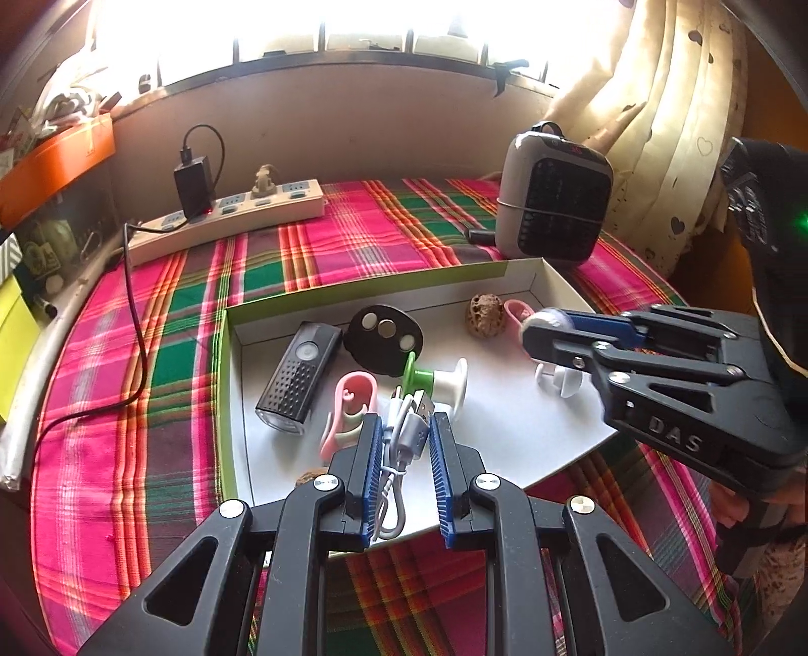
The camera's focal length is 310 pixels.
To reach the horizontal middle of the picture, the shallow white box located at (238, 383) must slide right.
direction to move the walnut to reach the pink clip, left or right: left
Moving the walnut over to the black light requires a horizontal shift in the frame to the left.
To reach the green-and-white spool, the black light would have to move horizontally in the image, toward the right.
